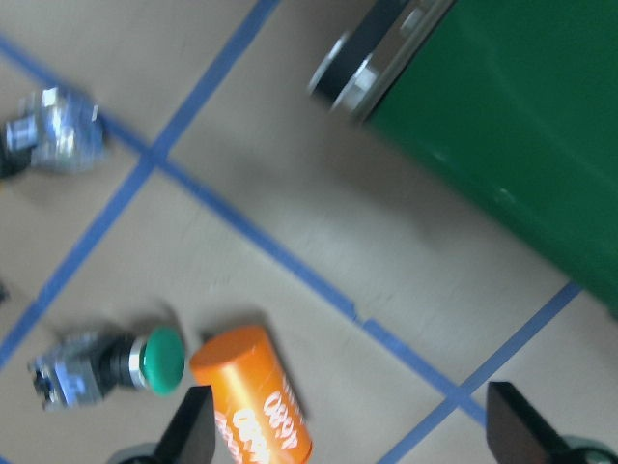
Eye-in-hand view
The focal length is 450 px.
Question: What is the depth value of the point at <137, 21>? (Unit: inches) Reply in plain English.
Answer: The camera is 9.4 in from the point at <137, 21>.

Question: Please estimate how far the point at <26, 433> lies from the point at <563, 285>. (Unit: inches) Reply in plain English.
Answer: Approximately 13.7 in.

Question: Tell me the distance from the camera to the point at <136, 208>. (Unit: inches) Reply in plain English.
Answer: The camera is 10.3 in from the point at <136, 208>.

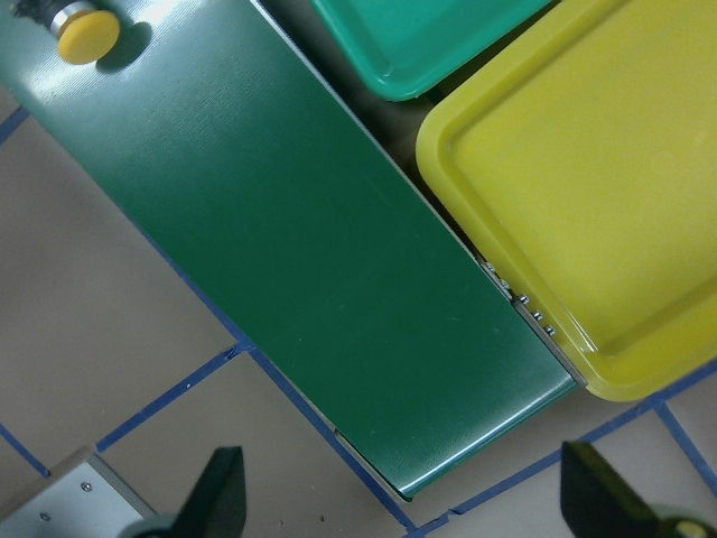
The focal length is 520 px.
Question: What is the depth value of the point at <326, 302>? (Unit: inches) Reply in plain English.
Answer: The camera is 13.4 in from the point at <326, 302>.

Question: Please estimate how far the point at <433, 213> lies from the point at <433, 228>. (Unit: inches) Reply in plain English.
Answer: Approximately 0.4 in.

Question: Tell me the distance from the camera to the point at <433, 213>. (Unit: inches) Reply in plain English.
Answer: The camera is 12.5 in from the point at <433, 213>.

